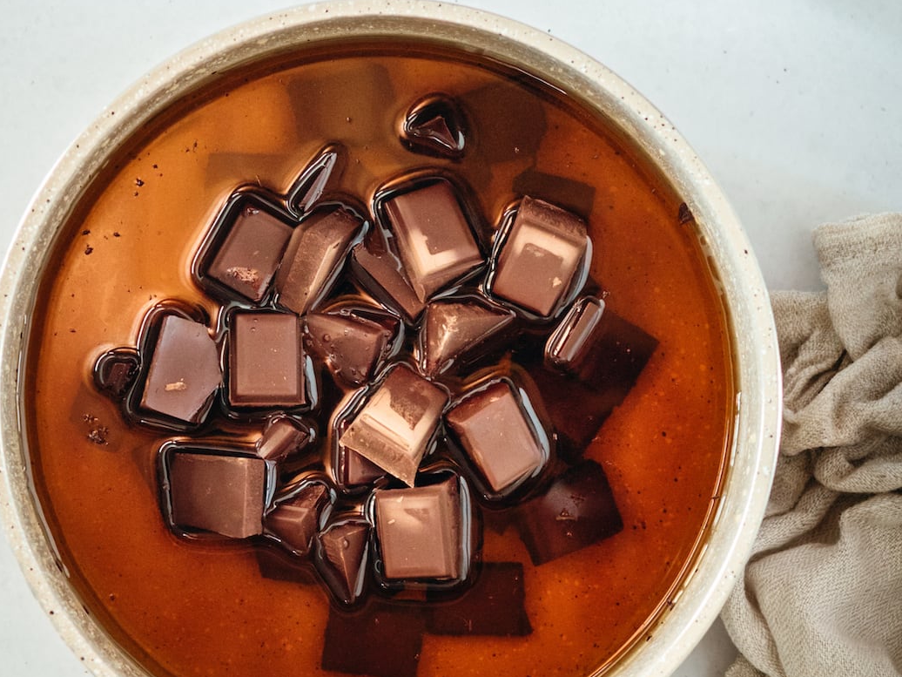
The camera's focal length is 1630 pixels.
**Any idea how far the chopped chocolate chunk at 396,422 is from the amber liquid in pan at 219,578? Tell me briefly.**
About 56 mm.

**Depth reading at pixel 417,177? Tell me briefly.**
Close to 386 mm.

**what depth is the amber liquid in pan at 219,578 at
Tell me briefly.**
Depth: 384 mm.

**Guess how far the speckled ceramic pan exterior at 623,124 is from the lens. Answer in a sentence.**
The camera is 374 mm from the speckled ceramic pan exterior at 623,124.

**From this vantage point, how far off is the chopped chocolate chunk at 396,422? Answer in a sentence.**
That's 378 mm.

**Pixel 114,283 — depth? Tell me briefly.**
Estimated at 383 mm.

